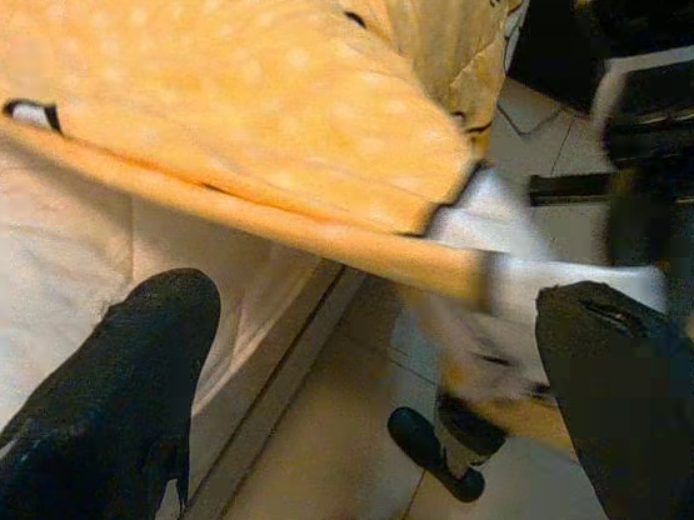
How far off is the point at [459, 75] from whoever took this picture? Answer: Approximately 0.622 m.
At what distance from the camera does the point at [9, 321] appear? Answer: Approximately 0.287 m.
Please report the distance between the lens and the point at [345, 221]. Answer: Approximately 0.166 m.
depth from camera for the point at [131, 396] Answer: Approximately 0.065 m.
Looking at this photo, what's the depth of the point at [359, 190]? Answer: Approximately 0.178 m.
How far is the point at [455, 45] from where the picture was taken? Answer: Approximately 0.581 m.
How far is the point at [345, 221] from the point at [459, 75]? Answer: Approximately 0.522 m.
